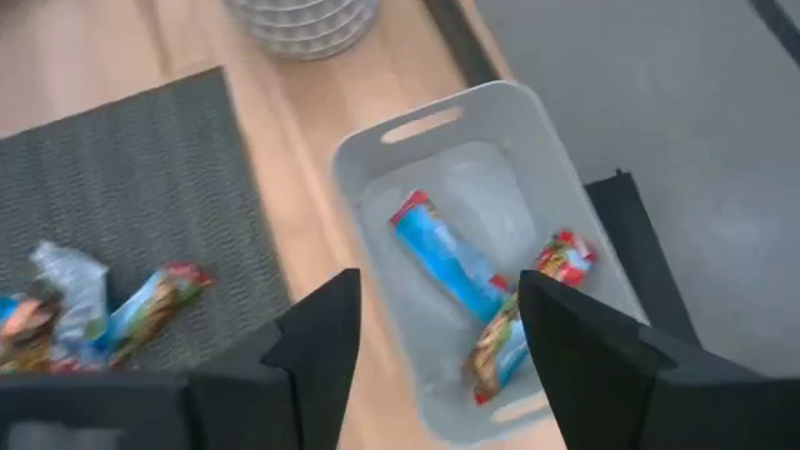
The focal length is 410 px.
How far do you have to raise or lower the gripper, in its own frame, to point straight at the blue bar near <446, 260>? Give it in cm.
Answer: Down by 7cm.
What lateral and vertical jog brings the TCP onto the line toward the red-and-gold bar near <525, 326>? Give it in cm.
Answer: Right by 2cm, then down by 0cm.
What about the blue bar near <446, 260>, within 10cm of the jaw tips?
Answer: No.
